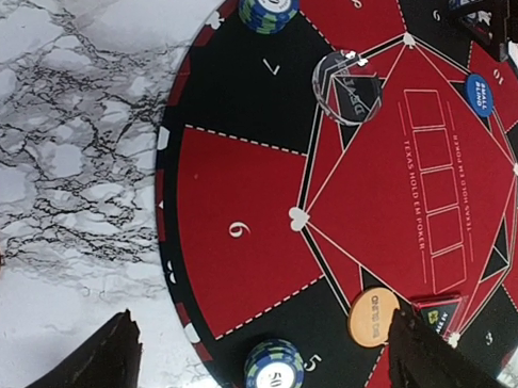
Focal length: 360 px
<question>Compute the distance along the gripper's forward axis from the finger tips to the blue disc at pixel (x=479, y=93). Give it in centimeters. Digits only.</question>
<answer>26.7</answer>
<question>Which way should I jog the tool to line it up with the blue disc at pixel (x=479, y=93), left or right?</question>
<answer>right</answer>
